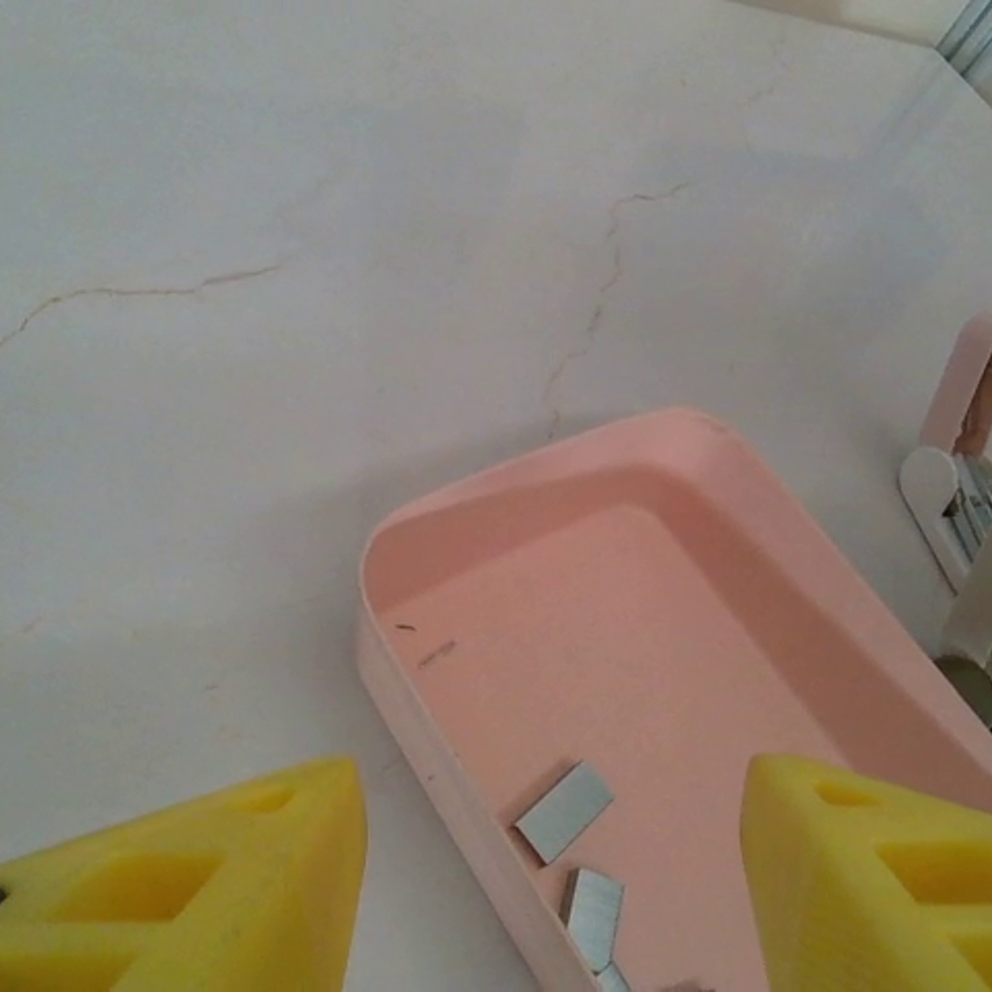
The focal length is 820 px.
<question>Measure the sideways offset of the pink tray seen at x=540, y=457 from the jaws.</question>
<answer>left: 0.1 inches</answer>
<question>What's the approach-axis offset to the pink tray from the fingertips?</question>
<answer>5.2 inches</answer>
